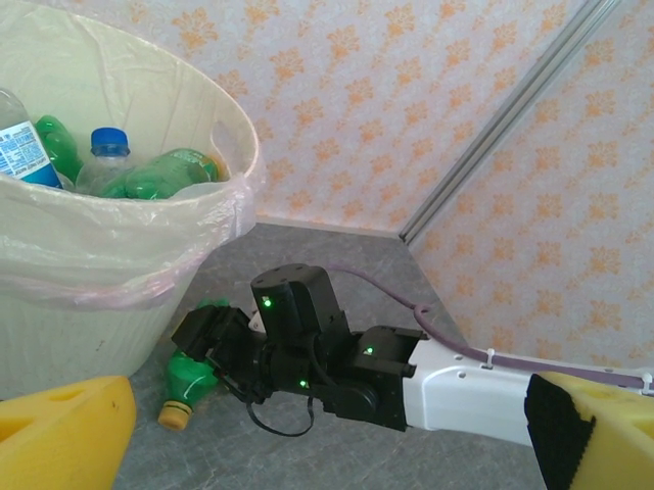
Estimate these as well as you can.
Does the gap between the lens and the bin seen at column 72, row 306 exceed 40 centimetres? Return a boolean.
Answer: false
Is pixel column 606, row 362 located more distant from the camera compared to pixel column 395, row 168? Return a boolean.
Answer: false
Depth of pixel column 182, row 437 from the viewer (cm)? Leave out the unit.
Answer: 44.2
Would you say pixel column 34, row 59 lies more than 16 centimetres from where the camera is? Return a boolean.
Answer: true
How far back is pixel column 407, row 284 relative to pixel column 621, row 474, as seen by the camera (cm)? Leave out the unit.
Answer: 80.2
does the camera sit more than 120 centimetres from pixel column 536, row 211
Return a boolean.
Answer: false
